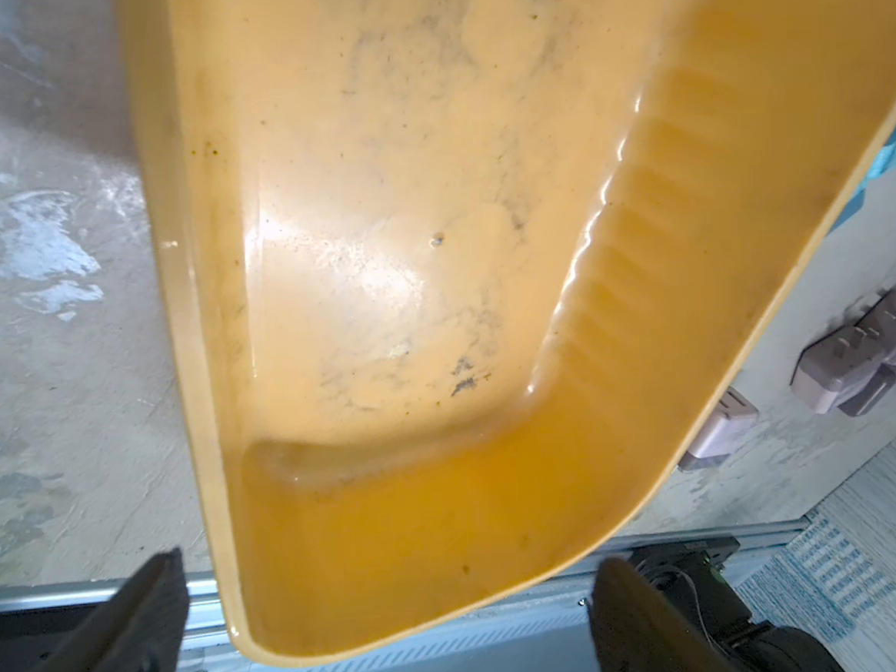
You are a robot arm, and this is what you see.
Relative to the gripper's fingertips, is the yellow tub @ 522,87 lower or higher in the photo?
higher

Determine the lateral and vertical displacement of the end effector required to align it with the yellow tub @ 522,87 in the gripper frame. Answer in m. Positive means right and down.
(0.036, -0.070)

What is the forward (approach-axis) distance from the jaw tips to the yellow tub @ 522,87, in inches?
3.9

